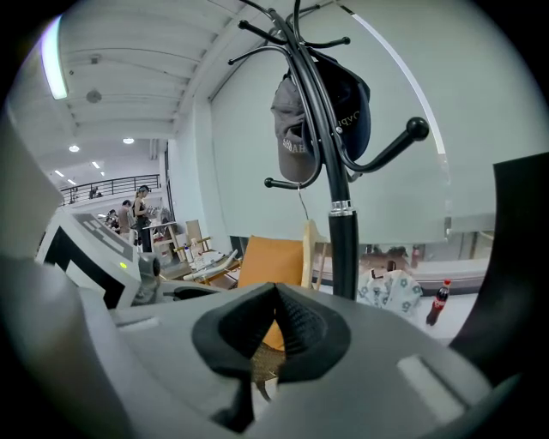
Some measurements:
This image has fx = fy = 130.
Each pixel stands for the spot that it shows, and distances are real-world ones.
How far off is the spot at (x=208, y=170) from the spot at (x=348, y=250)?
157.4 cm
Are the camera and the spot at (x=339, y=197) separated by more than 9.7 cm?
yes
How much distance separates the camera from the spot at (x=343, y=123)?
22.1 cm
